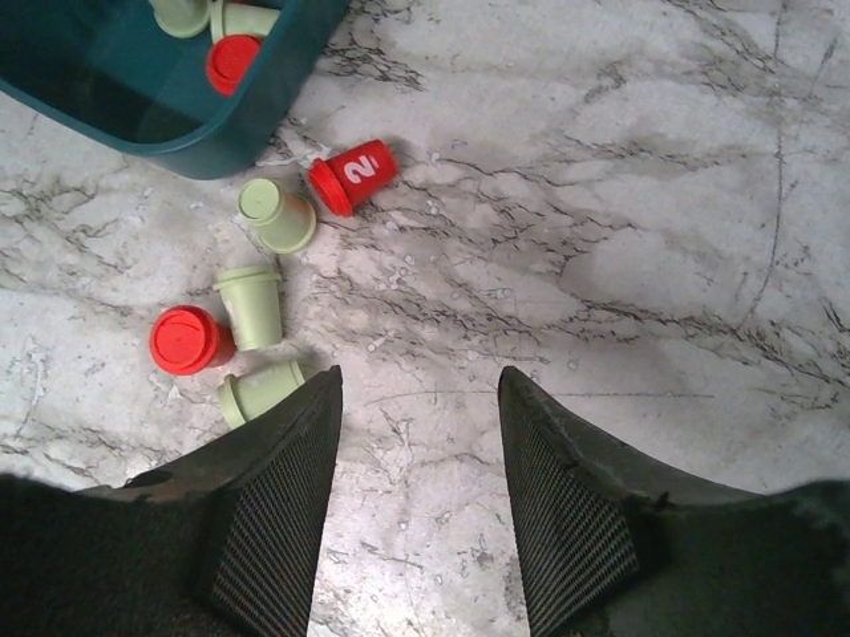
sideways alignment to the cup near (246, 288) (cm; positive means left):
9.0
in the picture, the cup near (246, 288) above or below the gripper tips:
above
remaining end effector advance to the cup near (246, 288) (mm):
108
